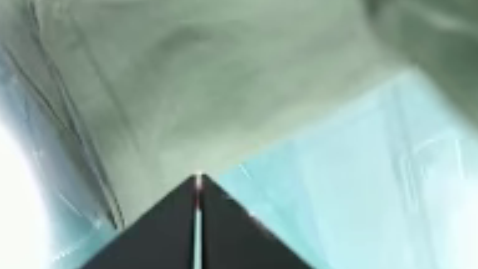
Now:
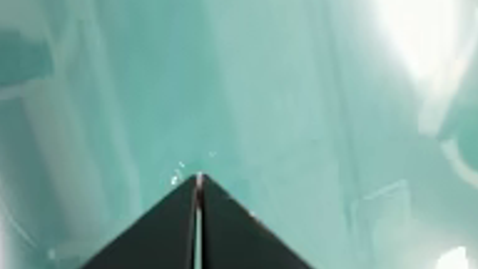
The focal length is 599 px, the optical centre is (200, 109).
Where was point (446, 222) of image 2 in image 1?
out of view
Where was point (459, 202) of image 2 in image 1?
out of view
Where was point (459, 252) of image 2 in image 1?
out of view
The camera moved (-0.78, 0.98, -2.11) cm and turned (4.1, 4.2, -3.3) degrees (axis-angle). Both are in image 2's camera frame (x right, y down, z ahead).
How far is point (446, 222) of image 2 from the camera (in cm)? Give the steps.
Match in image 1: out of view, so can't triangulate
Depth by eye: about 51.8 cm
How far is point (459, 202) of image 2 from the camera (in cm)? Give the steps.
Match in image 1: out of view, so can't triangulate
Depth by eye: about 51.8 cm
